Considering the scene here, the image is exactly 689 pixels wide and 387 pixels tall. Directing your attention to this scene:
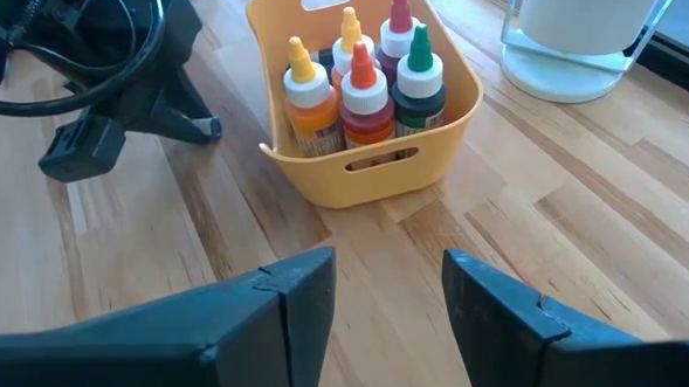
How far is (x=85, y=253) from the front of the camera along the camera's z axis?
1.000 feet

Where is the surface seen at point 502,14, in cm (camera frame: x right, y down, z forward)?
(17.1, -19.3, 40.6)

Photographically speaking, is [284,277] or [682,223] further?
[682,223]

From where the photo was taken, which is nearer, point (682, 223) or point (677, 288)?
point (677, 288)

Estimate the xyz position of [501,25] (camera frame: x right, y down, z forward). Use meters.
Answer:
(0.166, -0.178, 0.397)

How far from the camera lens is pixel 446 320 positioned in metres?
0.24

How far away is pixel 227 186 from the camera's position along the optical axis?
323 mm

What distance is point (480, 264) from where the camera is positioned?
0.09 metres

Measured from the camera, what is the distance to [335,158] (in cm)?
22.5

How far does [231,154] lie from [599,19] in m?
0.31

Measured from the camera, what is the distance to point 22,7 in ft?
0.64

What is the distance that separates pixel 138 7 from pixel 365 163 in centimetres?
17.7

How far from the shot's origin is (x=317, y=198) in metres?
0.28

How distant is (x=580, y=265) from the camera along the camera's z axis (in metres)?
0.24

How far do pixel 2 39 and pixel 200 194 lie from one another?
16.5 centimetres

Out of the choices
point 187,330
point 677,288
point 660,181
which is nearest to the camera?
point 187,330

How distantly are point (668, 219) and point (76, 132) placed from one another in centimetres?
40.4
